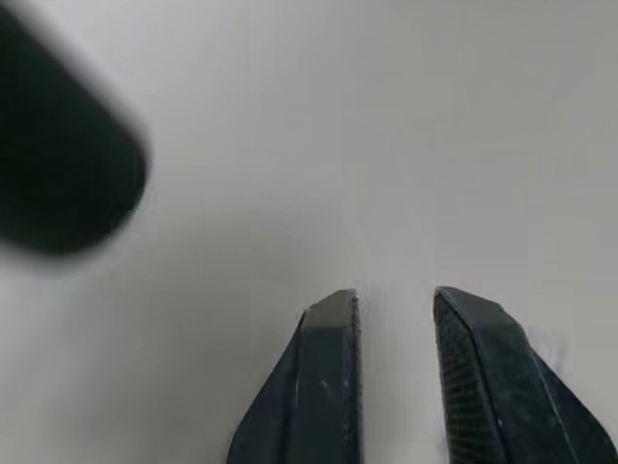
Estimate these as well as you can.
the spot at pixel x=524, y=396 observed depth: 6.6 cm
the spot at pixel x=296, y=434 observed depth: 6.4 cm
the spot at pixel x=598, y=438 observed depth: 6.1 cm
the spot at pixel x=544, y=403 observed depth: 6.5 cm
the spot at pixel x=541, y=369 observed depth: 6.9 cm
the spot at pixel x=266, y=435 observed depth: 6.5 cm
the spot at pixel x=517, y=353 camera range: 7.2 cm
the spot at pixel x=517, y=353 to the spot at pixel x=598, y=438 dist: 1.4 cm
